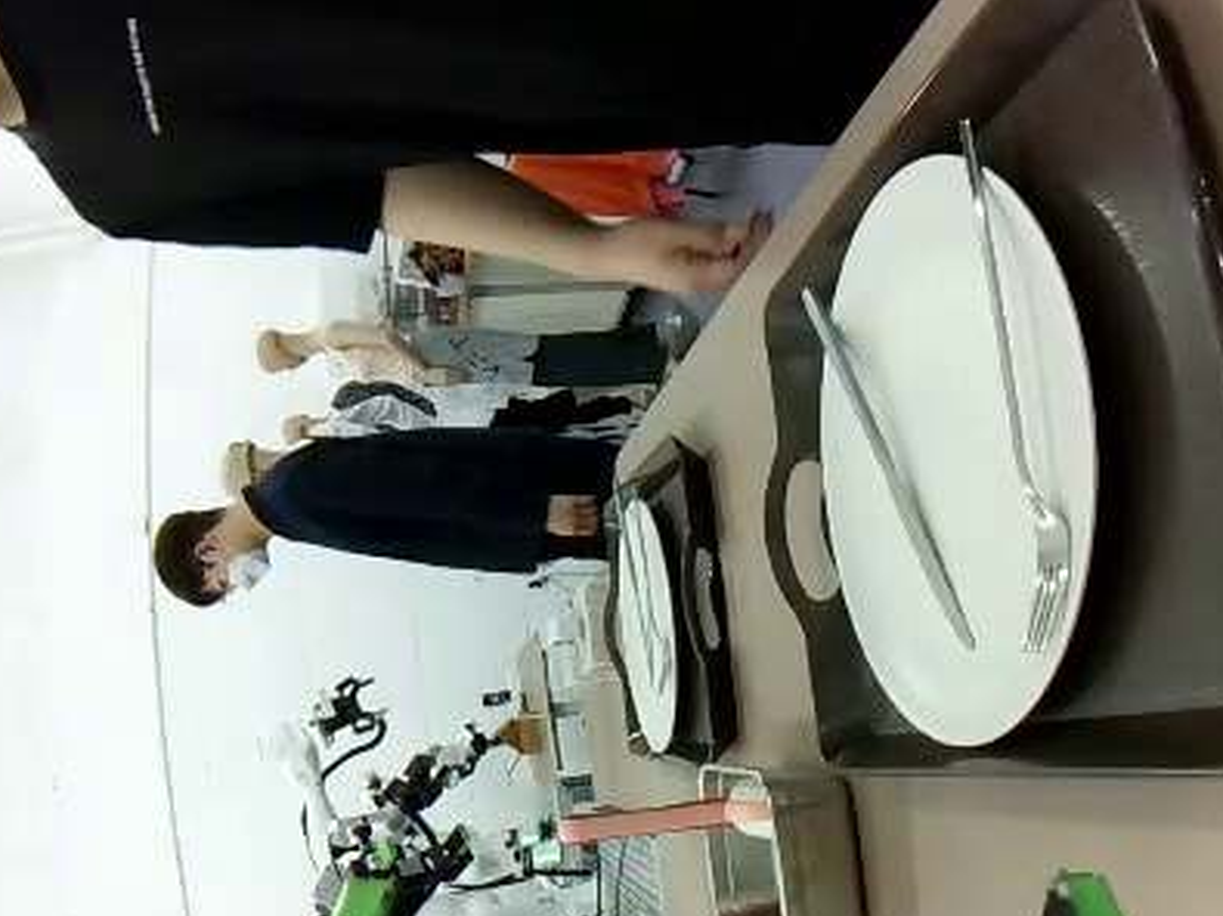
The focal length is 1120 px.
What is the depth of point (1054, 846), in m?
0.47
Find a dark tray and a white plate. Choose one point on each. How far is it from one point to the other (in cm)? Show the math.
Dark tray: pixel (1175, 673), depth ≈ 37.4 cm
White plate: pixel (914, 317), depth ≈ 51.1 cm
Gap in the image plane ≈ 17.5 cm
Depth gap = 51.1 − 37.4 = 13.7 cm
Straight-line distance = √(gap in the image plane² + depth gap²) = √(17.5² + 13.7²) = 22.2 cm
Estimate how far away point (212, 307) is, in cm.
416.5
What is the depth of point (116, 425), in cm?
403.1
